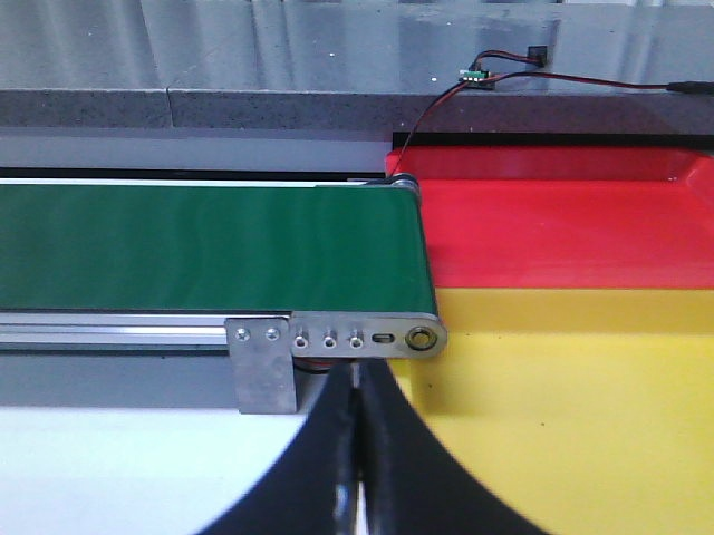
<question>Does the yellow tray at 569,396 lie on the left-hand or right-hand side of the gripper?</question>
<answer>Right.</answer>
<question>how far in front of the tool tip is the red tray at 519,216, along the approach</question>
<answer>39.6 cm.</answer>
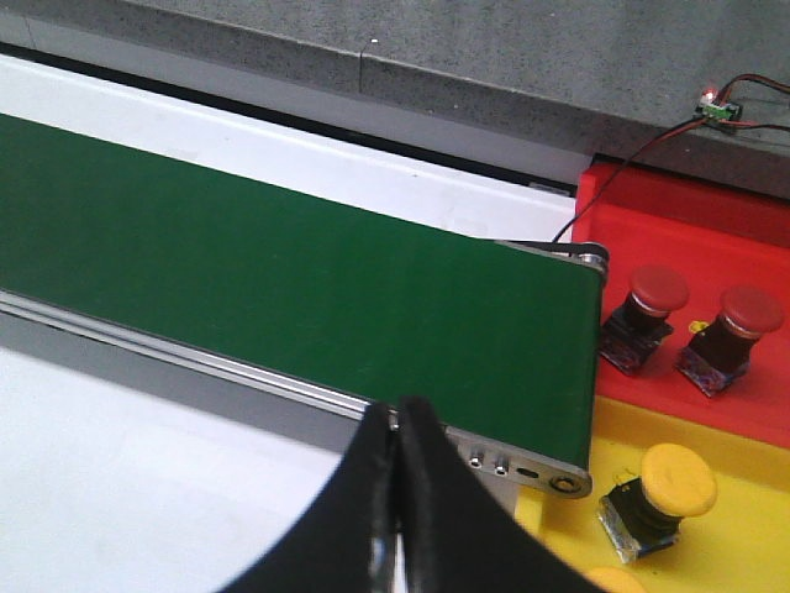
<question>Does the yellow button at 679,481 lie on the left-hand or right-hand side of the gripper?</question>
<answer>Right.</answer>
<question>how far in front of the tool tip is the red button at 749,308, along the approach</question>
<answer>25.8 cm.</answer>
